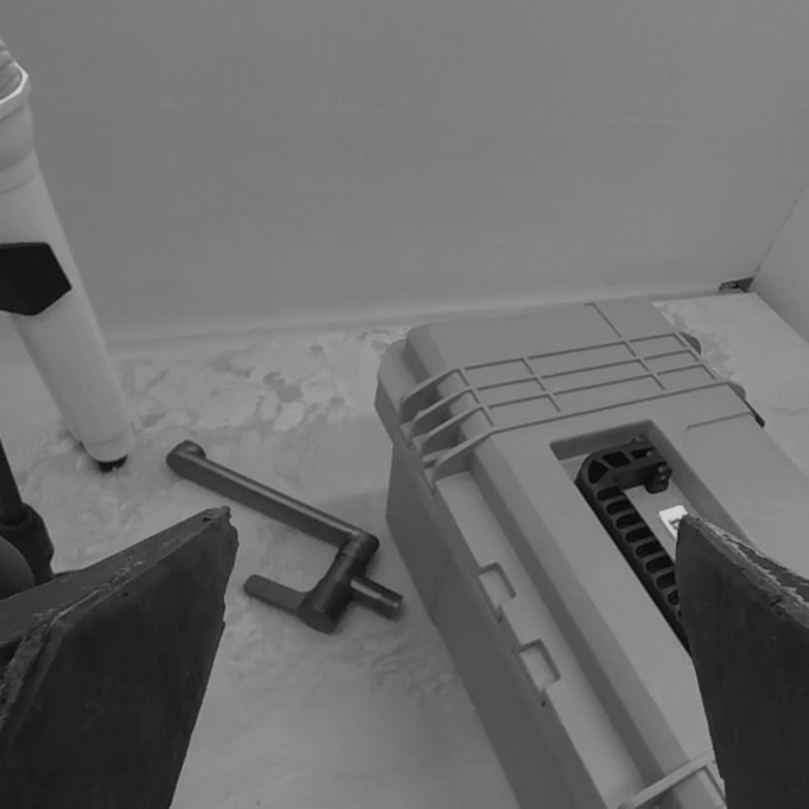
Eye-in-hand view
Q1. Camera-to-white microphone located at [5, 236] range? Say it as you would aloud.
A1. Twenty-eight centimetres

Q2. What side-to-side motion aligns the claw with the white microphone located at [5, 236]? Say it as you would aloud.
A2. Left: eighteen centimetres

